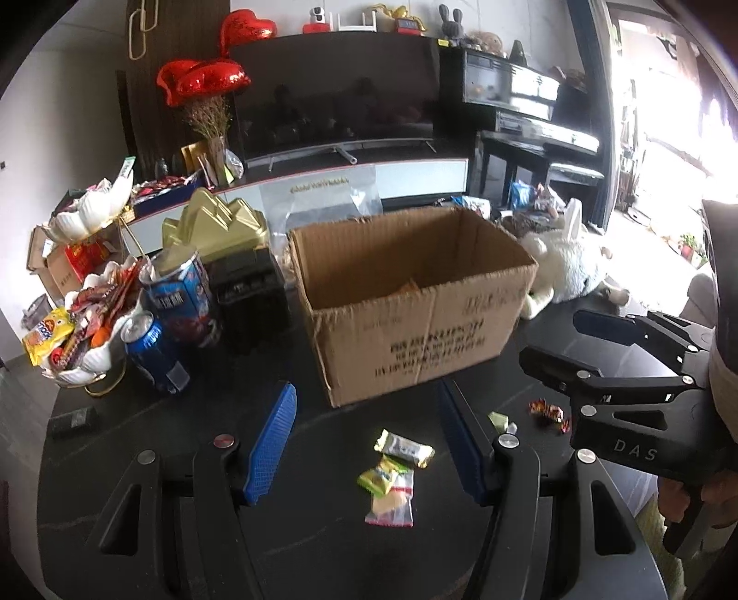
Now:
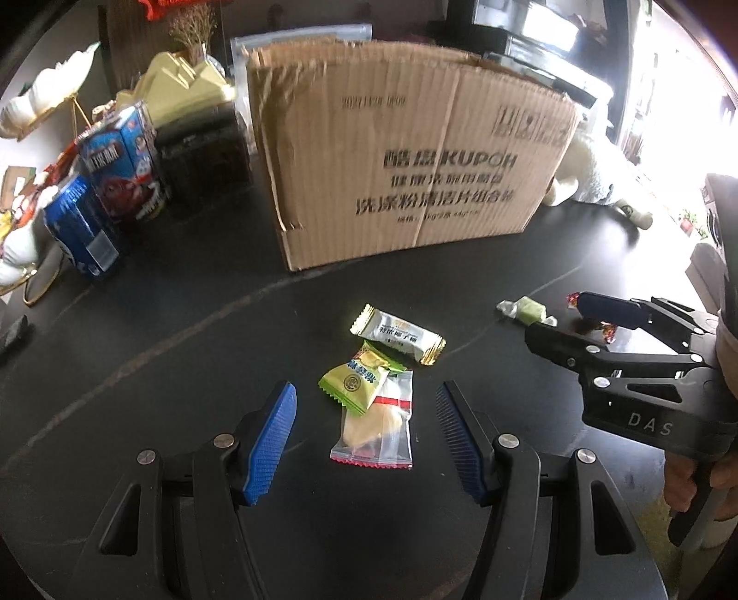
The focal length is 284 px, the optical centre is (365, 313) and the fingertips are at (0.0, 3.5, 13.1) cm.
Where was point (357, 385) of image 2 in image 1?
[379, 481]
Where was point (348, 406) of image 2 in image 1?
[374, 493]
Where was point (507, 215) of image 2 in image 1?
[483, 351]
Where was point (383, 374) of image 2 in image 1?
[395, 474]
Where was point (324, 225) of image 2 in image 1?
[354, 383]
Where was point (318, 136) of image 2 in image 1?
[350, 345]
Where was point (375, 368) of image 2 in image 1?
[390, 470]
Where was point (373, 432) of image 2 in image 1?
[389, 506]
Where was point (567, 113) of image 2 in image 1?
[522, 277]
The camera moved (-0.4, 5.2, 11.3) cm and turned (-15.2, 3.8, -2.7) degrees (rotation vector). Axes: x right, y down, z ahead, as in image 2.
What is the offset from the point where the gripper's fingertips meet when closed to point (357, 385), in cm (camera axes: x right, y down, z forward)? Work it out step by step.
Match in image 1: (379, 481)
Lens distortion: too large to triangulate
Estimated depth ≈ 15.0 cm
Right of the camera = (x − centre x) × depth / focal length = (357 − 365) × 15.0 / 284 = -0.4 cm
Down from the camera = (y − centre y) × depth / focal length = (385 − 313) × 15.0 / 284 = 3.8 cm
From the fingertips = (right, down, depth) − fingertips = (-0.4, 3.8, 15.0) − (0.0, 3.5, 13.1) = (-0.4, 0.3, 1.9) cm
Between the fingers? no
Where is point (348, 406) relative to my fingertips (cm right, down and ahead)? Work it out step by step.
Match in image 1: (374, 493)
Lens distortion: too large to triangulate
Estimated depth ≈ 14.4 cm
Right of the camera ≈ -0.9 cm
Down from the camera ≈ 4.9 cm
From the fingertips = (right, down, depth) − fingertips = (-0.9, 4.9, 14.4) − (0.0, 3.5, 13.1) = (-0.9, 1.4, 1.3) cm
Between the fingers? maybe
